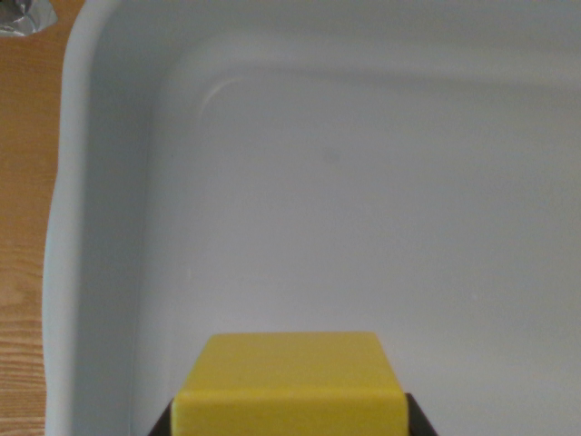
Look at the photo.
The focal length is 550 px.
the spot at (312, 131) camera distance ... 45.1 cm.
farther target (the spot at (480, 130), the spot at (93, 161)) ... The spot at (480, 130).
the spot at (431, 401) depth ... 46.2 cm.
sensor-to-spot at (477, 395) distance ... 46.1 cm.
